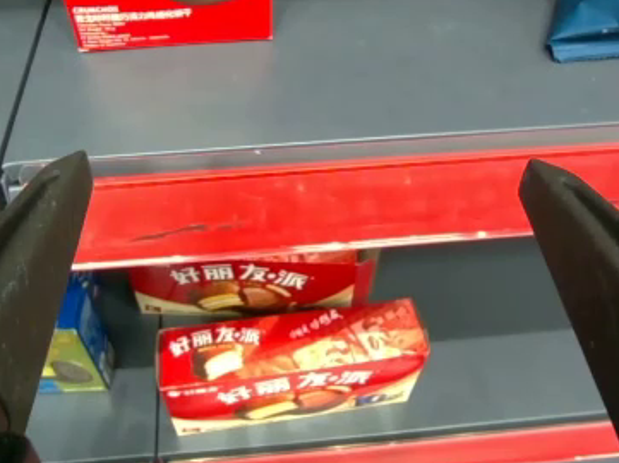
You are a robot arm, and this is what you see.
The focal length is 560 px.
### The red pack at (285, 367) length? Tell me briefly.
close to 23.6 centimetres

